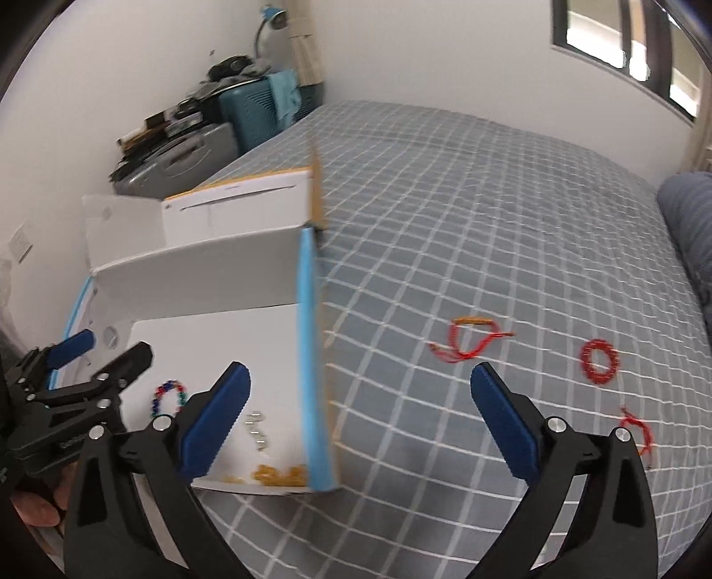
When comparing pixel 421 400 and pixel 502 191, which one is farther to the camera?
pixel 502 191

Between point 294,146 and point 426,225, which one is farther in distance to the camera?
point 294,146

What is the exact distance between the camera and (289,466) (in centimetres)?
21.7

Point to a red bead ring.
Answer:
(600,361)

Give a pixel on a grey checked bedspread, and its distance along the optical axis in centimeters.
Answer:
(488, 222), 47.4 centimeters

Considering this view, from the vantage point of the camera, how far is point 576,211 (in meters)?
0.509

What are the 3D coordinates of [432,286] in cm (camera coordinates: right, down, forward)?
(9.4, -0.5, 36.3)

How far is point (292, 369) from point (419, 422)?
147 mm

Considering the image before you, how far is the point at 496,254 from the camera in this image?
41.0cm

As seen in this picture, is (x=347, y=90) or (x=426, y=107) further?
(x=347, y=90)

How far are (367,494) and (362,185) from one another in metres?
0.570

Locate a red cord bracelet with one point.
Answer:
(467, 341)

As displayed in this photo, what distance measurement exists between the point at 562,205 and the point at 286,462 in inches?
29.18

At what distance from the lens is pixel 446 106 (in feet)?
2.829

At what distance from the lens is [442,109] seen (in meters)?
0.866

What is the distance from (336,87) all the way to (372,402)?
126.8 cm

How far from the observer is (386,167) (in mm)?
648

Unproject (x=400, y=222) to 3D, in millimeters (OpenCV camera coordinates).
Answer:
(65, -119, 473)

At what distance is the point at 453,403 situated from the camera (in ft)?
0.823

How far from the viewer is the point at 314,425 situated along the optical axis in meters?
0.145
